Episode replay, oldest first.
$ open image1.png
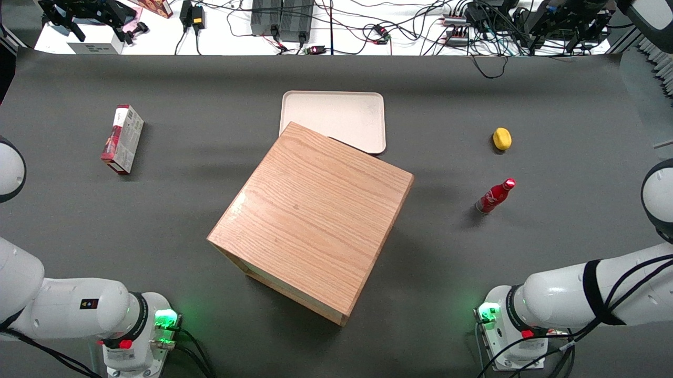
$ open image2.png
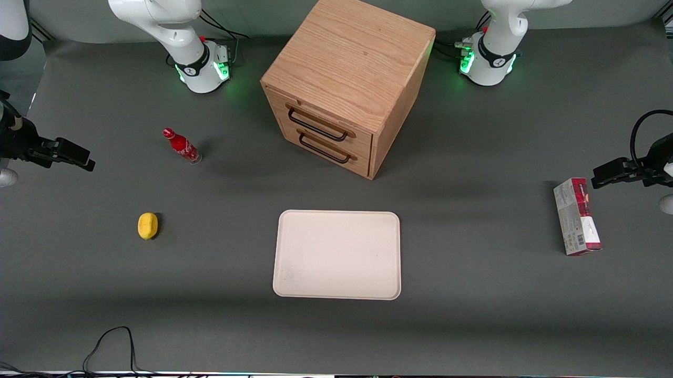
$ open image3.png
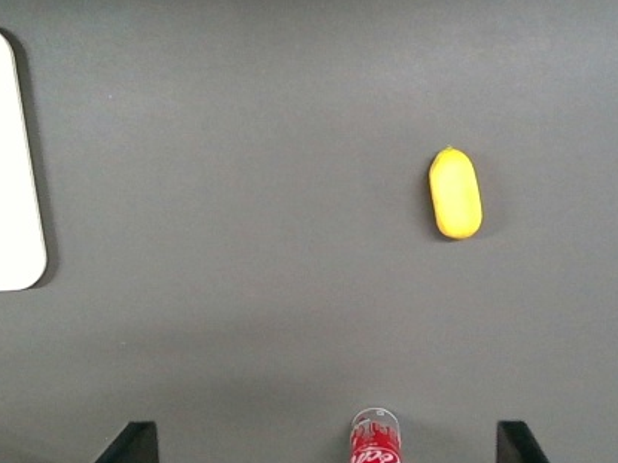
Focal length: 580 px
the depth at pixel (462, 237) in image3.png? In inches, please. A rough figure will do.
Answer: 21
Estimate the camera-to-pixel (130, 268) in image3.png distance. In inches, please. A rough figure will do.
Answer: 24
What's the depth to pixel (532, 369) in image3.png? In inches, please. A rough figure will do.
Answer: 23
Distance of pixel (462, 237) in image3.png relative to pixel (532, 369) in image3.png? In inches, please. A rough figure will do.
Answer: 7
